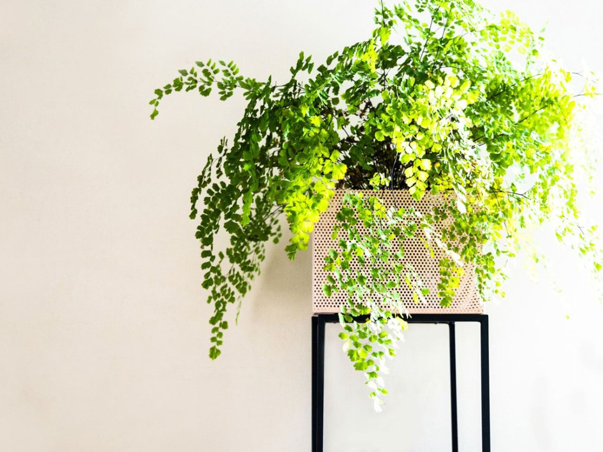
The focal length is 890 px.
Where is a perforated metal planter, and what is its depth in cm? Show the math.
Pixel: (411, 256)
Opposite edges: (313, 237), (476, 285)
Span in pixels = √((476 − 313)² + (285 − 237)²) = 170 px
True span ≈ 24.5 cm
Depth = focal length × true span ÷ span in pixels = 890 × 24.5 ÷ 170 = 128.3 cm
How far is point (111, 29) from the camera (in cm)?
165.7
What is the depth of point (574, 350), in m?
1.540
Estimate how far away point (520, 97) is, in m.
1.251
